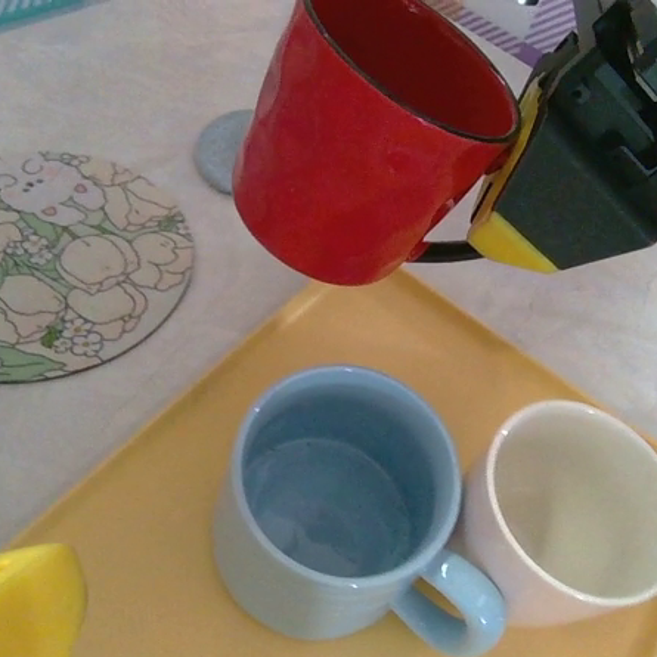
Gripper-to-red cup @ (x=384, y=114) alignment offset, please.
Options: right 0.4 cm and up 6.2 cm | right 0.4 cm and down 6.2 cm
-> right 0.4 cm and up 6.2 cm
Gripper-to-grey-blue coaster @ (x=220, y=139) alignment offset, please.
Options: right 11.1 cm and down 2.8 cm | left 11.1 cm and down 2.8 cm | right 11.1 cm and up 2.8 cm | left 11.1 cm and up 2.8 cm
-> left 11.1 cm and up 2.8 cm
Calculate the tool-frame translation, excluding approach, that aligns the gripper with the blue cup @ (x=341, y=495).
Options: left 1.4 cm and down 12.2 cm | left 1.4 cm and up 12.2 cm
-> left 1.4 cm and down 12.2 cm
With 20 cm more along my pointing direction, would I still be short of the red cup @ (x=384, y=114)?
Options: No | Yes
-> No
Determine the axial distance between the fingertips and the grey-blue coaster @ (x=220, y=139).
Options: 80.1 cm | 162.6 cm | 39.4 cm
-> 39.4 cm
